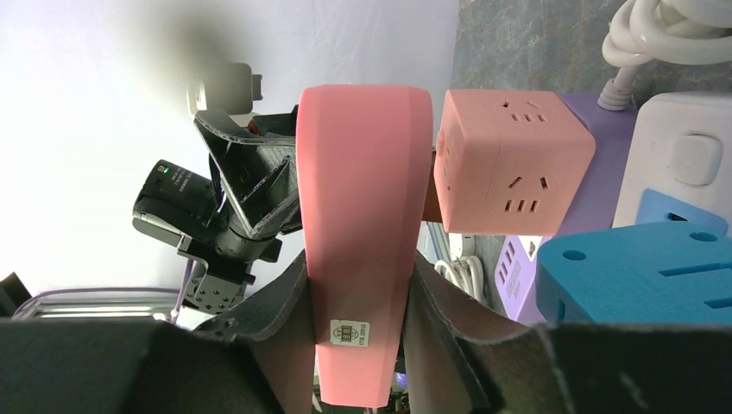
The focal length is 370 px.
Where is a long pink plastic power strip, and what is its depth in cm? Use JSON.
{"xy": [364, 122], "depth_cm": 8.2}
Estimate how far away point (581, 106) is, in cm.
18.7
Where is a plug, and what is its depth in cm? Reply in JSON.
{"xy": [514, 140], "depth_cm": 16.6}
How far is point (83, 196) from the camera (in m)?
0.73
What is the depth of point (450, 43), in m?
0.56
